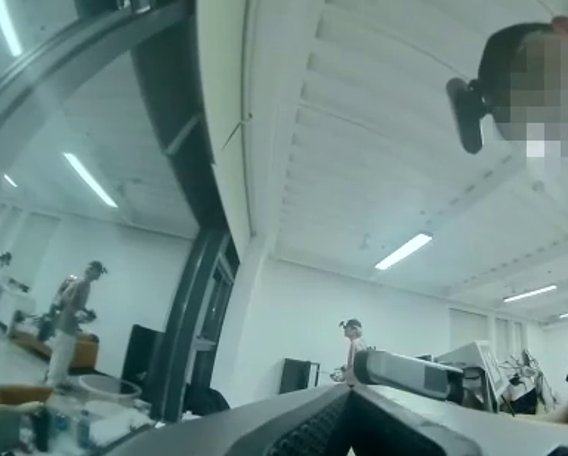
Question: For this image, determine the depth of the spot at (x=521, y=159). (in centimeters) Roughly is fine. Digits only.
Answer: 121

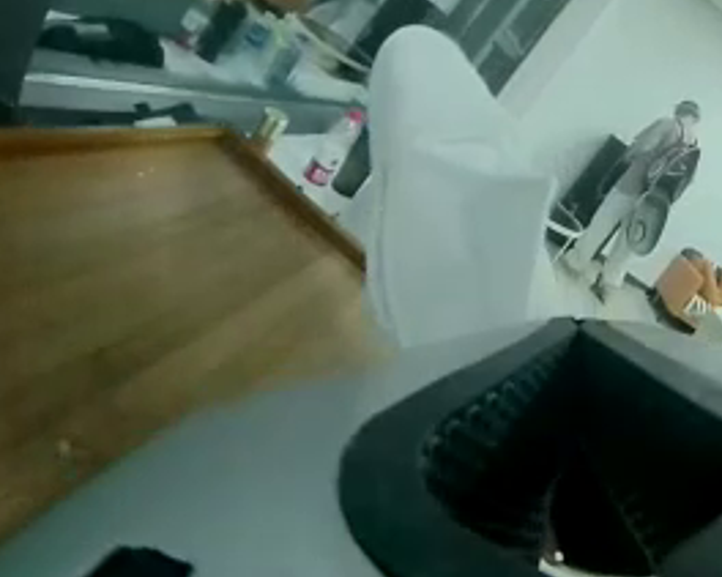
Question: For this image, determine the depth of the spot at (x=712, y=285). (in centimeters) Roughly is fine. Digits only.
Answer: 268

